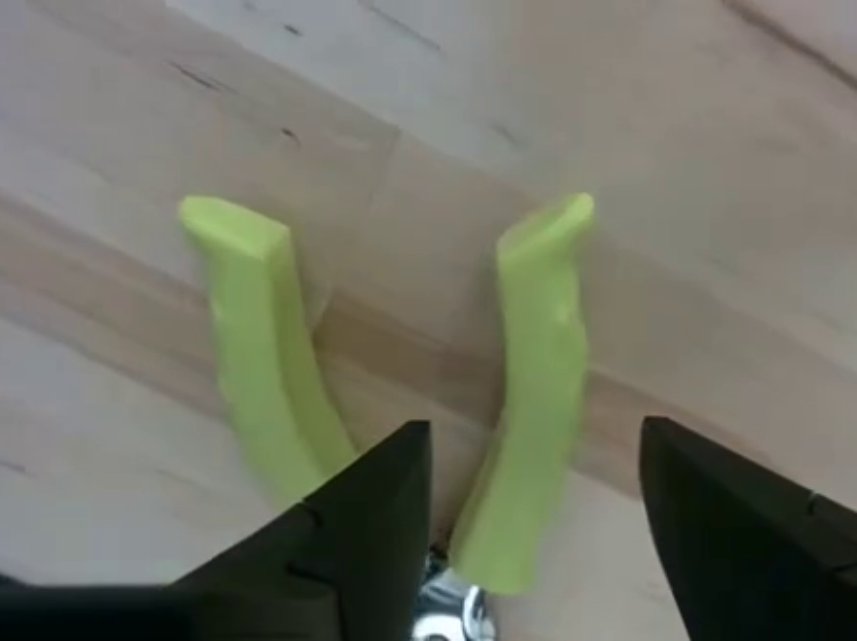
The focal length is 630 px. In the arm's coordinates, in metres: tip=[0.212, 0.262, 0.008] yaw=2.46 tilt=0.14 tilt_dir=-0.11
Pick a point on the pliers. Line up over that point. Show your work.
Pliers: pixel (541, 389)
Going straight down, the gripper lands at: (549, 450)
Gap right in the picture ≈ -0.001 m
Gap up in the picture ≈ 0.013 m
Picture right, in the arm's axes = (cos(yaw), sin(yaw)) = (cos(2.46), sin(2.46)) = (-0.777, 0.630)
Picture up, in the arm's axes = (-sin(yaw), cos(yaw)) = (-0.630, -0.777)
Move = gap right × picture right + gap up × picture up = -0.001 × (-0.777, 0.630) + 0.013 × (-0.630, -0.777) = (-0.007, -0.011) m
Target = tip + move = (0.212, 0.262) + (-0.007, -0.011) = (0.205, 0.251) m
Distance to move = √((-0.007)² + (-0.011)²) = 0.013 m
Lined up before moving (within 0.02 m)? 0.013 < 0.02, so yes
